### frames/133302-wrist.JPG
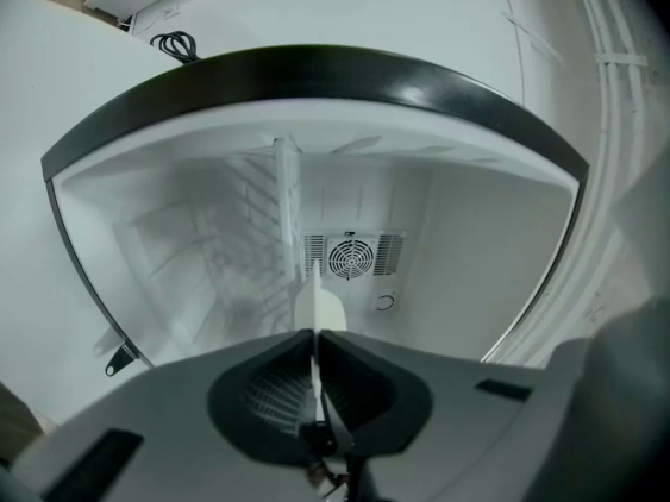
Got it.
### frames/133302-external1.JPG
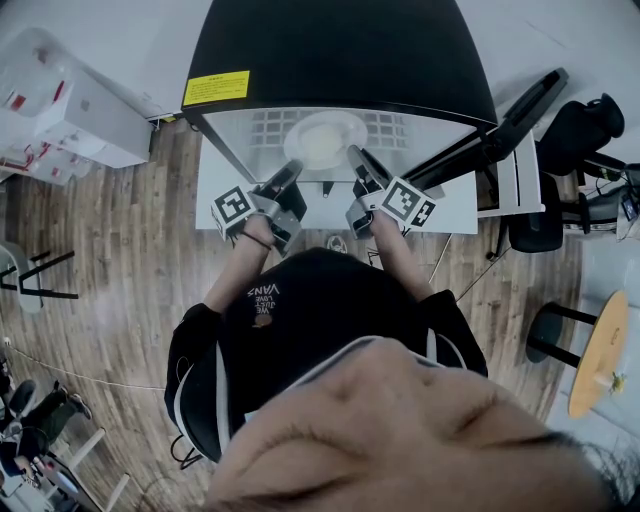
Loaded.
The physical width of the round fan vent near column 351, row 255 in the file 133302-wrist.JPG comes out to 8.2 cm.
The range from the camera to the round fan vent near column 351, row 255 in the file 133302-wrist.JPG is 30.7 cm.
